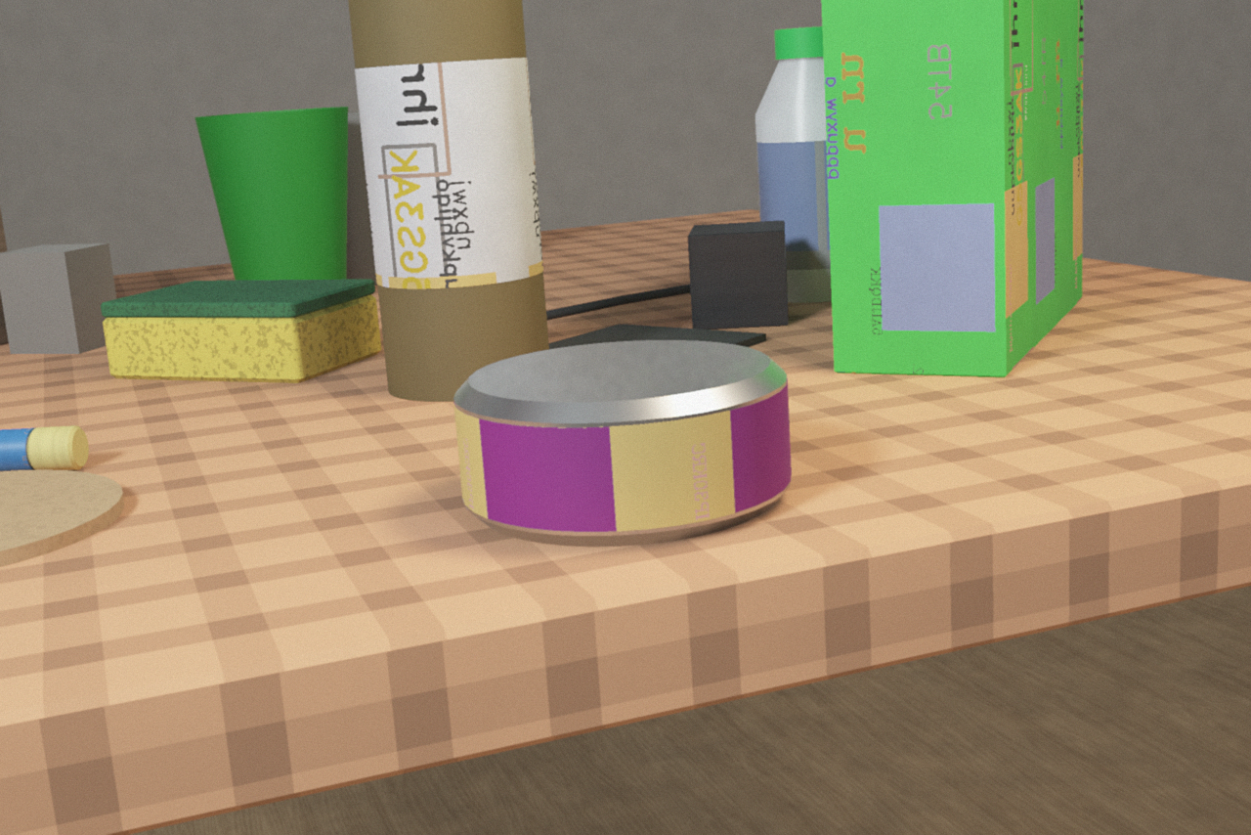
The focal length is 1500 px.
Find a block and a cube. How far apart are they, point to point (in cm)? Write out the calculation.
Block: pixel (56, 297), depth ≈ 67.5 cm
Cube: pixel (738, 275), depth ≈ 62.6 cm
Difference across the image ≈ 30.2 cm
Depth difference = 67.5 − 62.6 = 4.9 cm
Distance = √(difference across the image² + depth difference²) = √(30.2² + 4.9²) = 30.6 cm
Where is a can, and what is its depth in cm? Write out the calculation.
Pixel: (624, 442)
Opposite edges: (458, 455), (788, 431)
Size in the image = √((788 − 458)² + (455 − 431)²) = 331 px
Physical size ≈ 8.2 cm
Distance from the camera = focal length × physical size ÷ size in the image = 1500 × 8.2 ÷ 331 = 37.2 cm
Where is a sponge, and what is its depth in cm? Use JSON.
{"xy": [242, 330], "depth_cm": 57.8}
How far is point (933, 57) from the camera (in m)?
0.49
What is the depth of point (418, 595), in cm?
32.9
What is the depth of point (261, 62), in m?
3.91
